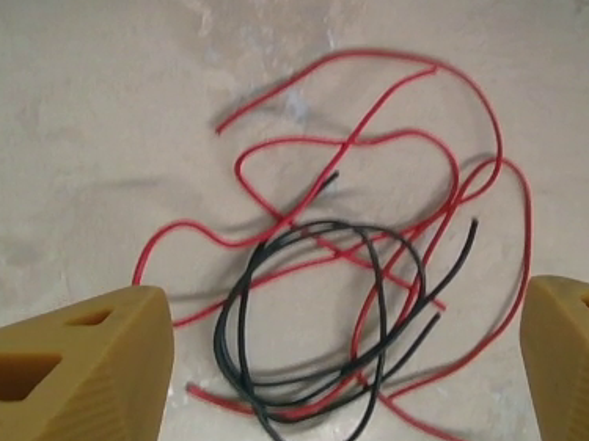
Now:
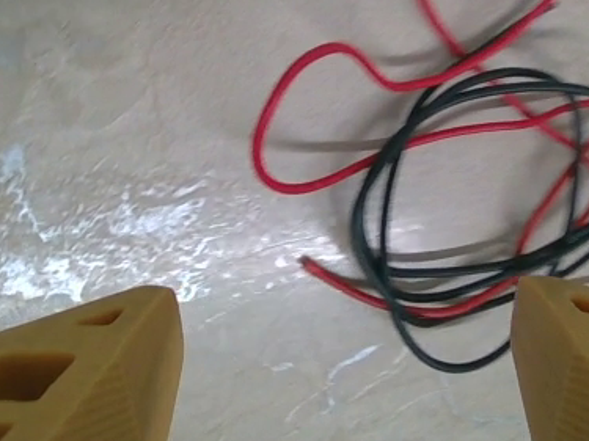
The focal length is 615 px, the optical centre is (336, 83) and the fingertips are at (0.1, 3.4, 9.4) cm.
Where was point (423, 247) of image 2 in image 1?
[278, 364]
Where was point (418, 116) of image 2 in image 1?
[255, 262]
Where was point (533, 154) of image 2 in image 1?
[351, 281]
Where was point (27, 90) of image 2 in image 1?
out of view
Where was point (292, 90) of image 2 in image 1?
[155, 254]
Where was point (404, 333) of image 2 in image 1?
[274, 435]
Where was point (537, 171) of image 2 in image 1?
[358, 293]
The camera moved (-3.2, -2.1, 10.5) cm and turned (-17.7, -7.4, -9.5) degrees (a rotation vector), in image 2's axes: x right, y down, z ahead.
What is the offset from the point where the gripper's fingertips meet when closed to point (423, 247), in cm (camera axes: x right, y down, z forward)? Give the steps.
In image 1: (278, 364)
Lens distortion: small
Corrected for the turn = (278, 364) rotated by (17.7, 7.4, 9.5) degrees = (333, 151)
Parallax in y = 151 - 247 = -96 px
Pixels from centre = 151 - 83 = 68 px
Depth = (focal length * move down - pixels from centre * move ahead) / parallax = (615 * (-2.1) - 68 * 10.5) / (-96) = (-1291.5 - 714) / (-96) = -2005.5 / (-96) = 20.9 cm
Right of the camera = (x - centre x) * depth / focal length = (423 - 336) * 20.9 / 615 = 3.0 cm
Down from the camera = (y - centre y) * depth / focal length = (247 - 83) * 20.9 / 615 = 5.6 cm
From the fingertips = (right, down, depth) - fingertips = (3.0, 5.6, 20.9) - (0.1, 3.4, 9.4) = (2.9, 2.2, 11.5) cm
If I closed now, would that point be between the fingertips? no
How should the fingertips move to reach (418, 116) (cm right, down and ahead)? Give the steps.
In image 1: (255, 262)
Lens distortion: small
Corrected for the turn = (255, 262) rotated by (17.7, 7.4, 9.5) degrees = (325, 59)
Parallax in x = 325 - 418 = -93 px
Pixels from centre = 325 - 336 = -11 px
Depth = (focal length * move right - pixels from centre * move ahead) / parallax = (615 * (-3.2) - (-11) * 10.5) / (-93) = (-1968 - (-115.5)) / (-93) = -1852.5 / (-93) = 19.9 cm
Right of the camera = (x - centre x) * depth / focal length = (418 - 336) * 19.9 / 615 = 2.7 cm
Down from the camera = (y - centre y) * depth / focal length = (116 - 83) * 19.9 / 615 = 1.1 cm
From the fingertips = (right, down, depth) - fingertips = (2.7, 1.1, 19.9) - (0.1, 3.4, 9.4) = (2.6, -2.3, 10.5) cm
If I closed now, would that point be between the fingertips? no
